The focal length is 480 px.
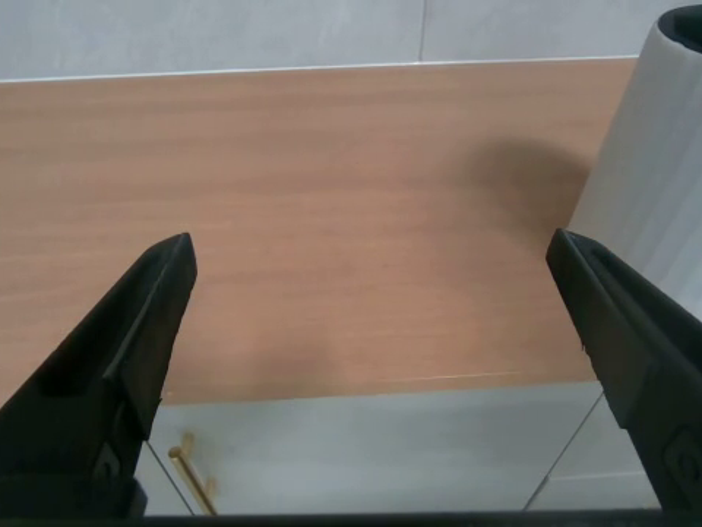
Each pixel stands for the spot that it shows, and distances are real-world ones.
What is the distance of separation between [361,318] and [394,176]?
0.195 meters

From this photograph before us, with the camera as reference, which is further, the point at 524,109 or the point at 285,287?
the point at 524,109

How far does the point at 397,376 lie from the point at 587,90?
56.7 cm

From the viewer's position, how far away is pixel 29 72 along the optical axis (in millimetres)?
704

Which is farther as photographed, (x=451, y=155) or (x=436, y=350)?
(x=451, y=155)

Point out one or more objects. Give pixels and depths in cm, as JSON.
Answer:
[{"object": "holder", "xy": [692, 161], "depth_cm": 29.8}, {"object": "counter", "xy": [282, 176], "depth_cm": 50.2}]

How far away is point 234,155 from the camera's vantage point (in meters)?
0.530

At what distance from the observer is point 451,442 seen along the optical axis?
0.441 metres

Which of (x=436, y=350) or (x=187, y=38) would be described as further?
(x=187, y=38)

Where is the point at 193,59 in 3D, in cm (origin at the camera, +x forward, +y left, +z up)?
(71.4, 23.7, 30.8)

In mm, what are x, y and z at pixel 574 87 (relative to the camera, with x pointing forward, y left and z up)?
(687, -319, 252)

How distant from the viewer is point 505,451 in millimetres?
470

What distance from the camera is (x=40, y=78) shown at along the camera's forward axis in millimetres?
711

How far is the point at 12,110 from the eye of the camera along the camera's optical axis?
60.1cm

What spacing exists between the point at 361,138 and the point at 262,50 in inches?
10.80

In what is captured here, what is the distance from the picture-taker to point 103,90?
2.120 feet

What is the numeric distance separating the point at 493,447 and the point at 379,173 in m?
0.298

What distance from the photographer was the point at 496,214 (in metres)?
0.465
